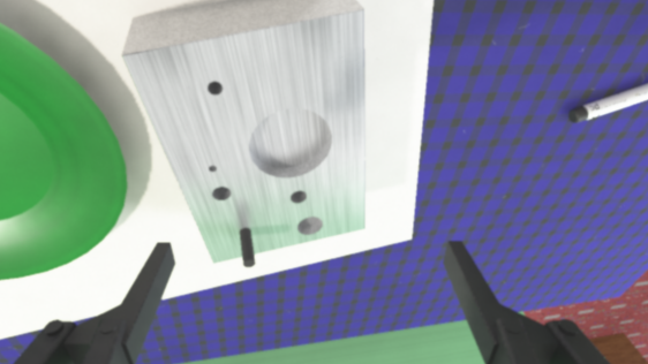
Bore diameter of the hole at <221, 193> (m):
0.011
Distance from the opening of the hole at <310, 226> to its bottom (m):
0.008
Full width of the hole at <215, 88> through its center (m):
0.007
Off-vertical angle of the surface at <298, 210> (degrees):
90
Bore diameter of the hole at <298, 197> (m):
0.011
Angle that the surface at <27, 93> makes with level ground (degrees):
20
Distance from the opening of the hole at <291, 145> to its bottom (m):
0.010
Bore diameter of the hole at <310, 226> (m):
0.018
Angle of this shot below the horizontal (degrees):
47
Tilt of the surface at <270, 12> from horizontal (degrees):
90
